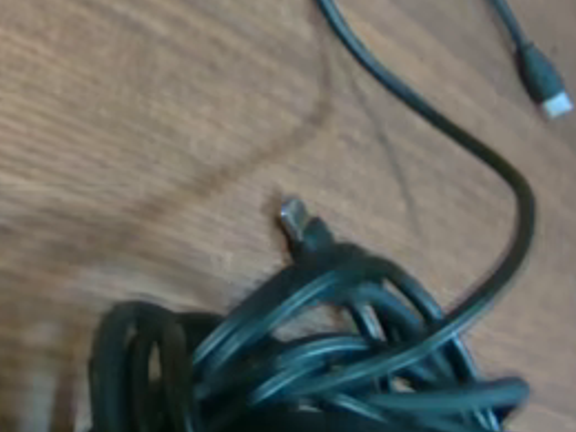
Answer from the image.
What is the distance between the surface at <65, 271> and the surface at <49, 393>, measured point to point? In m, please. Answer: Just about 0.020 metres.
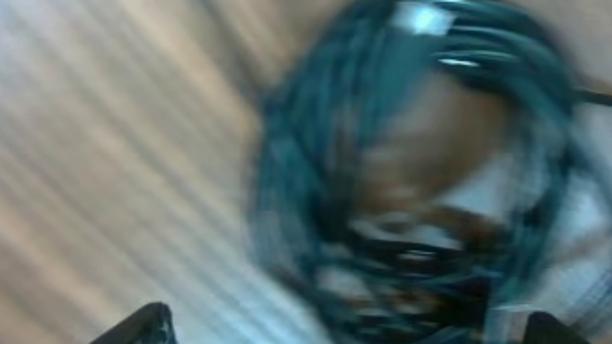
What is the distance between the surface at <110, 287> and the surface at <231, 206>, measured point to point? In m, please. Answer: Just about 0.046 metres.
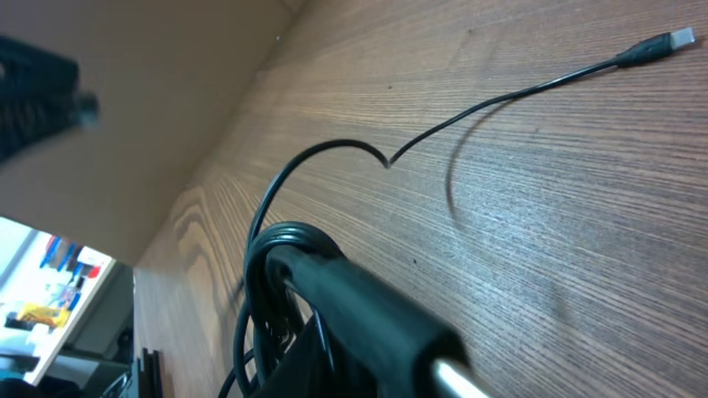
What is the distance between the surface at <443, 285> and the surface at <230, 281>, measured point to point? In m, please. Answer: Just about 0.272 metres.
